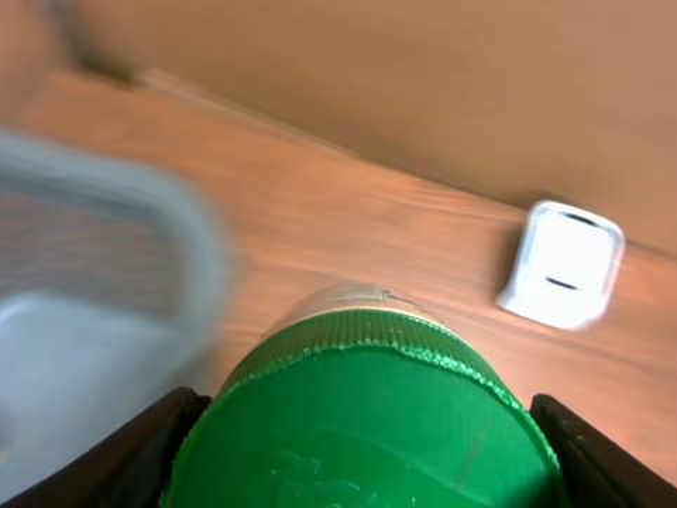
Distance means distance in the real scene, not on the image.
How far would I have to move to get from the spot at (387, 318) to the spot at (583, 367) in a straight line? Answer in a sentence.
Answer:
The straight-line distance between the spot at (387, 318) and the spot at (583, 367) is 56.0 cm.
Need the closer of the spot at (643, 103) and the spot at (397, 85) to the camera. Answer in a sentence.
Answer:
Between the spot at (643, 103) and the spot at (397, 85), the one more in the foreground is the spot at (643, 103).
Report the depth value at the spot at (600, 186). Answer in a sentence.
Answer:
In camera coordinates, the spot at (600, 186) has a depth of 53.8 cm.
